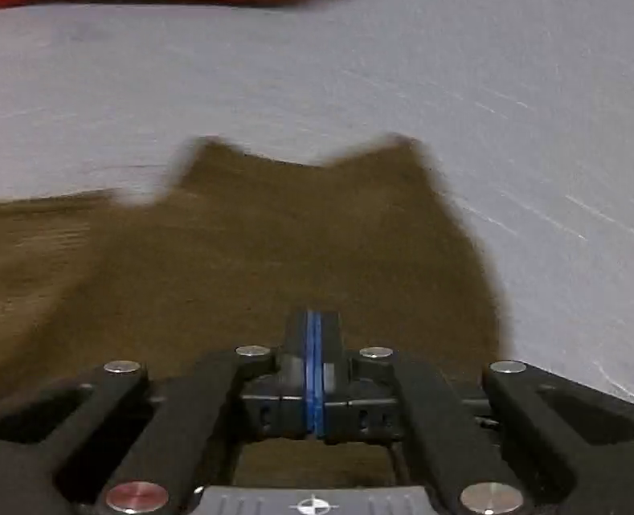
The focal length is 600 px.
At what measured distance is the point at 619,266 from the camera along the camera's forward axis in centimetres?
34.6

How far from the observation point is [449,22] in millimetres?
634

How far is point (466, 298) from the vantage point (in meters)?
0.329

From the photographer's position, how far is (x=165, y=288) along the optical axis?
335 mm

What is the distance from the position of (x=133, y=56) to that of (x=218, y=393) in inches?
23.16

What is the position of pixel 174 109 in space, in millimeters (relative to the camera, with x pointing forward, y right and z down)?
(504, -125, -128)

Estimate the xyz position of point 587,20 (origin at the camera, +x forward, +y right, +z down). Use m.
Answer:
(0.644, 0.337, -0.285)

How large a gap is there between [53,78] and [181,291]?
368 millimetres

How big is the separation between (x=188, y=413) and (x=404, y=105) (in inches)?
17.79

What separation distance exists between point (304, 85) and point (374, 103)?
7.1 cm

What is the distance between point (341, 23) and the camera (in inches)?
25.15

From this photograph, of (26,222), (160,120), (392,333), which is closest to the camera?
(392,333)

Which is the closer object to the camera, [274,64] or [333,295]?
[333,295]

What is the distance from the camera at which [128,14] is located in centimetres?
69.3

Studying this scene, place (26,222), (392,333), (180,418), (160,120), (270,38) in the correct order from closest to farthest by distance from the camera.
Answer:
(180,418), (392,333), (26,222), (160,120), (270,38)

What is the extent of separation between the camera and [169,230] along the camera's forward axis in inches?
14.65

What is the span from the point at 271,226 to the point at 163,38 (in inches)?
14.45

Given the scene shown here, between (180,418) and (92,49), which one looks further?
(92,49)

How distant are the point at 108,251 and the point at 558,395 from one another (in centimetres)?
31.9

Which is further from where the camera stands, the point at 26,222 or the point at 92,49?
the point at 92,49

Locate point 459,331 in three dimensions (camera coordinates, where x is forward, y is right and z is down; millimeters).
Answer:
(311, 75, 40)

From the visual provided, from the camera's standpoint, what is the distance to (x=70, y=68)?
22.89 inches

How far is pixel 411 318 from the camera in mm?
318
